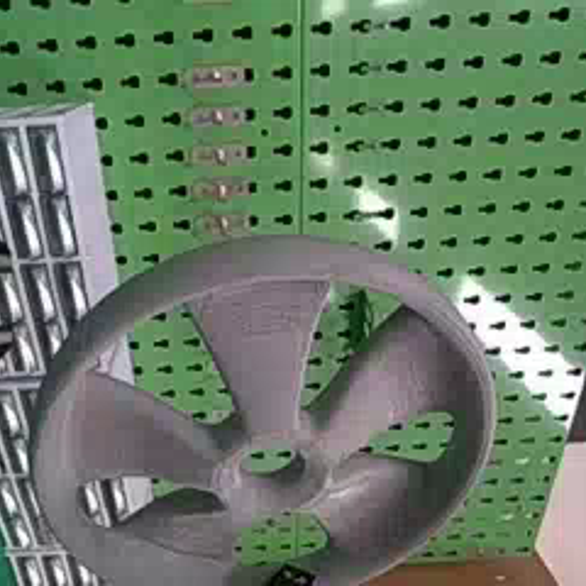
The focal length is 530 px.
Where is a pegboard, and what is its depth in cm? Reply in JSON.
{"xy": [443, 133], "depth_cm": 71.3}
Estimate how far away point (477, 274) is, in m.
0.814
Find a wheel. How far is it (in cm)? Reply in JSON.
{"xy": [250, 284], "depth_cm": 26.0}
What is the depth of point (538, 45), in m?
0.666
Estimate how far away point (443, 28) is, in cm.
66.1
